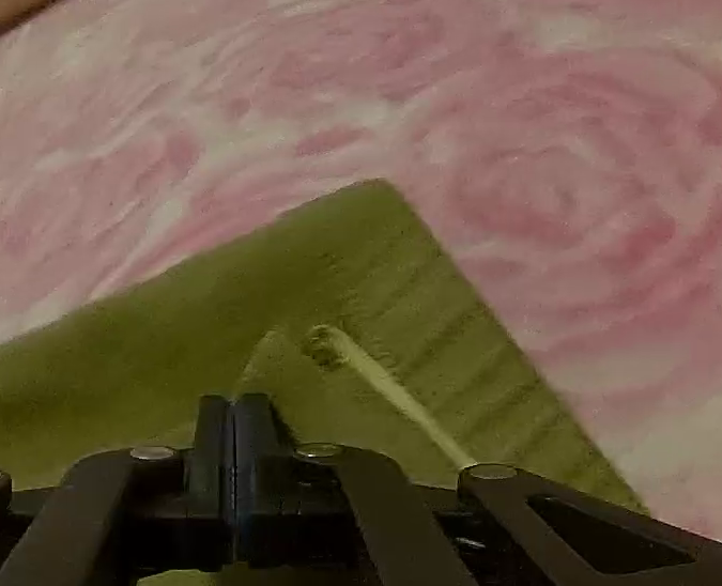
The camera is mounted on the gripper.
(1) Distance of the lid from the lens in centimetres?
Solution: No lid in view, so I can't say.
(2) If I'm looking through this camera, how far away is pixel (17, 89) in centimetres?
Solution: approximately 45.9 centimeters
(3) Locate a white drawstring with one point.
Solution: (382, 390)
